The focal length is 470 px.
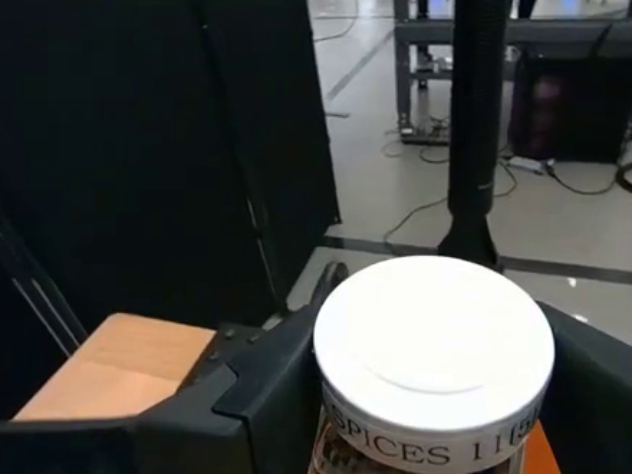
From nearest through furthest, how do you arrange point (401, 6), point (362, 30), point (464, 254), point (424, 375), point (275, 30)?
1. point (424, 375)
2. point (275, 30)
3. point (464, 254)
4. point (401, 6)
5. point (362, 30)

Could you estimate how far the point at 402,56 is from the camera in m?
2.551

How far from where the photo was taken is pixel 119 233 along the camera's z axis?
95.1cm

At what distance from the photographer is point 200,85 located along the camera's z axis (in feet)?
3.456

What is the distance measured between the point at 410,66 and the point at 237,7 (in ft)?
5.510

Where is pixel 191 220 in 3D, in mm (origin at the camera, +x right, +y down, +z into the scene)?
(-280, -37, 1110)

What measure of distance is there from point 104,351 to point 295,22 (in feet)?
4.116

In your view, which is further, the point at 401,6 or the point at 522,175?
the point at 401,6

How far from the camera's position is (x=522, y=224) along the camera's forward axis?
174.0cm

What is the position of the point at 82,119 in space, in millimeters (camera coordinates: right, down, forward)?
(-392, -199, 844)

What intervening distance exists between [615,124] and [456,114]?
115.5 cm

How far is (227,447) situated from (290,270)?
1.524 meters

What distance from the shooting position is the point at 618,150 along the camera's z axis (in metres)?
1.961

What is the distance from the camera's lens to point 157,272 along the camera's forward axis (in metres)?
1.051

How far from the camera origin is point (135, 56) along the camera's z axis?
0.905 meters

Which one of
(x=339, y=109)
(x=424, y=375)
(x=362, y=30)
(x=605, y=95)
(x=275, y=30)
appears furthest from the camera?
(x=362, y=30)

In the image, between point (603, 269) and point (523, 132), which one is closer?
point (603, 269)

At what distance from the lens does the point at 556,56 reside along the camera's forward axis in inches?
72.90

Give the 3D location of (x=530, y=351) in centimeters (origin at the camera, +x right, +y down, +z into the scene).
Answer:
(3.8, 2.0, 7.7)

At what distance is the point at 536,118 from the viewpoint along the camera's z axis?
2016mm

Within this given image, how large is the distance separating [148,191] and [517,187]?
5.118ft

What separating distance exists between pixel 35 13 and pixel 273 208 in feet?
2.490

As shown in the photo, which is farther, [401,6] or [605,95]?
[401,6]
